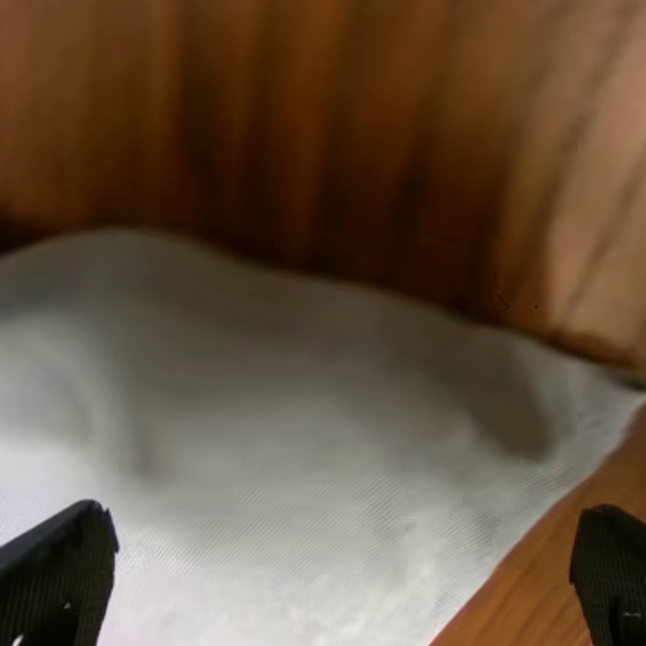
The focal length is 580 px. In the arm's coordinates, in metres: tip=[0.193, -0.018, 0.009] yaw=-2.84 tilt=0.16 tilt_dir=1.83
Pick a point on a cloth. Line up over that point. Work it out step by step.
Cloth: at (325, 440)
Where the gripper would land: (343, 445)
Gap right in the picture ≈ -0.004 m
Gap up in the picture ≈ 0.001 m
Picture right, in the arm's axes = (cos(yaw), sin(yaw)) = (cos(-2.84), sin(-2.84)) = (-0.955, -0.297)
Picture up, in the arm's axes = (-sin(yaw), cos(yaw)) = (0.297, -0.955)
Move = gap right × picture right + gap up × picture up = -0.004 × (-0.955, -0.297) + 0.001 × (0.297, -0.955) = (0.004, 0.000) m
New position = tip + move = (0.193, -0.018) + (0.004, 0.000) = (0.197, -0.018) m
Distance to move = √(0.004² + 0.000²) = 0.004 m
Lined up already (within 0.02 m)? 0.004 < 0.02, so yes
